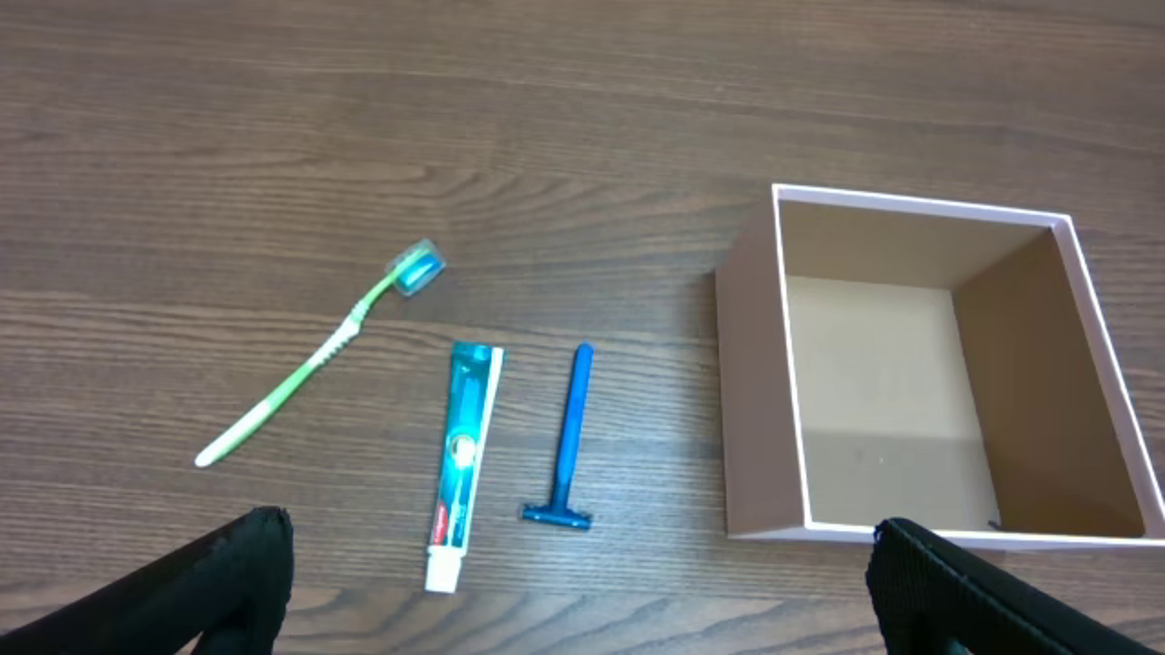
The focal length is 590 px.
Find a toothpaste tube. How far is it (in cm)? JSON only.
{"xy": [476, 373], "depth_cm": 36.6}
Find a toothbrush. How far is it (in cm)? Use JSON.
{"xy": [419, 264], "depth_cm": 38.8}
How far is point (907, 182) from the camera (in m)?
0.48
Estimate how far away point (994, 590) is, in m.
0.07
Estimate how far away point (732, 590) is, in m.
0.34
